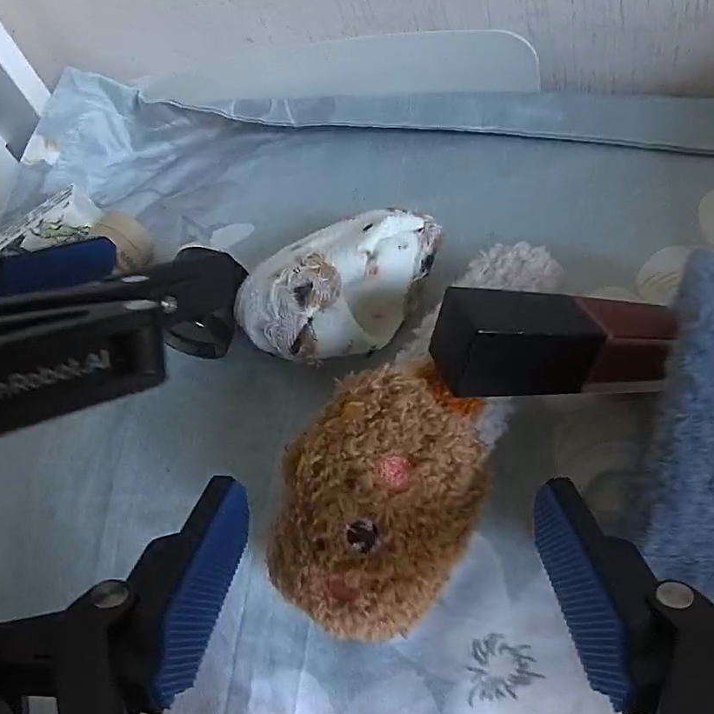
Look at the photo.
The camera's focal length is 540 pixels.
[request] After turning the printed photo 360 degrees, which side of the dark rectangular tube is the white spotted sock near column 353, row 296 on, left or right?
[reply] Left
[request] Suppose I flip the picture like a mirror. Where does the brown plush sock near column 379, row 531 land relative to the dark rectangular tube: left or right?
[reply] Right
[request] Using a heat-style depth colormap where near is light and far is dark, would the brown plush sock near column 379, row 531 or the white spotted sock near column 353, row 296 be the lighter patch? Answer the brown plush sock near column 379, row 531 or the white spotted sock near column 353, row 296.
[reply] The brown plush sock
